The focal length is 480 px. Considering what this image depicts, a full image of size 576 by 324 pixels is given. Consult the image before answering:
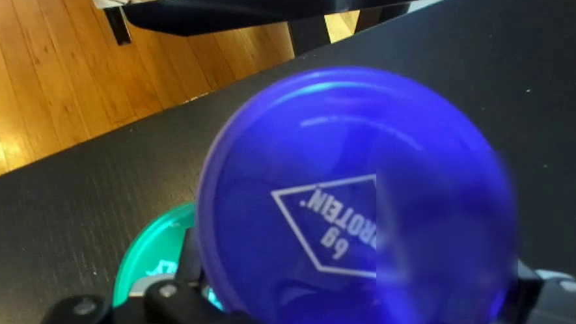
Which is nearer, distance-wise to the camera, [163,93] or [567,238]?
[567,238]

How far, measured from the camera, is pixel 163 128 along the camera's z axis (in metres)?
0.288

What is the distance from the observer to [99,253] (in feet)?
0.850

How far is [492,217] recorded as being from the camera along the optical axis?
147 mm

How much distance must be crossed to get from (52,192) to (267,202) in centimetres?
18.3

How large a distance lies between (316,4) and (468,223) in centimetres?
31.6

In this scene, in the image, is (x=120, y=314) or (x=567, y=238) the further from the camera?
(x=567, y=238)

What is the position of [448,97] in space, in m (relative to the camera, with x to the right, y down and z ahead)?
(0.098, -0.039, 0.310)

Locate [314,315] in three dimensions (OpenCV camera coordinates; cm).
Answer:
(0.7, 4.4, 13.4)

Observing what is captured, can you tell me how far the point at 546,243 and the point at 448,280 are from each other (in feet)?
0.556

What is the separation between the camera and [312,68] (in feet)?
1.023

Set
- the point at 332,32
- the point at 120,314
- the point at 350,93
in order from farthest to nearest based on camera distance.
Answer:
the point at 332,32 → the point at 350,93 → the point at 120,314

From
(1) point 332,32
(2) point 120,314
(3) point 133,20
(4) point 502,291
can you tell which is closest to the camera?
(2) point 120,314

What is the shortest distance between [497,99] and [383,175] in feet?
0.639

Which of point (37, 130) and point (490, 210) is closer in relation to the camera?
point (490, 210)

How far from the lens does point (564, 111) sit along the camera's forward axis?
1.018 ft

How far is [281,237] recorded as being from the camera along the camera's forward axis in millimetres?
141

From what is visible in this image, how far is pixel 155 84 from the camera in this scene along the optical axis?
1.106 m

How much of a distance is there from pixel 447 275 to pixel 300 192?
48 mm

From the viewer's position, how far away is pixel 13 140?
103.1 centimetres

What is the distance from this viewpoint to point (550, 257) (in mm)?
275

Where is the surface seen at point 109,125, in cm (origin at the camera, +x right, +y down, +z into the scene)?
(-40.5, -8.4, 105.8)
